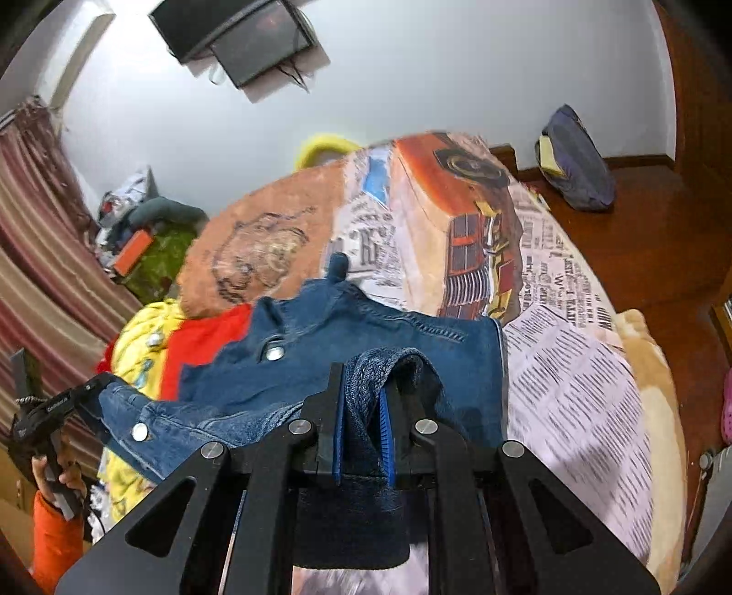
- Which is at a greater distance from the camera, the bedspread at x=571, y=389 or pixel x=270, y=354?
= pixel x=270, y=354
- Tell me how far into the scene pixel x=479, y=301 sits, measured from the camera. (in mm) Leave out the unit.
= 312
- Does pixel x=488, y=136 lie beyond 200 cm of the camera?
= No
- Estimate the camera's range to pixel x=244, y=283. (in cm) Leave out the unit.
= 55.6
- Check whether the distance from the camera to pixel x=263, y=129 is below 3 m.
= Yes
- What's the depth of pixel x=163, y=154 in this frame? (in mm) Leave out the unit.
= 1184
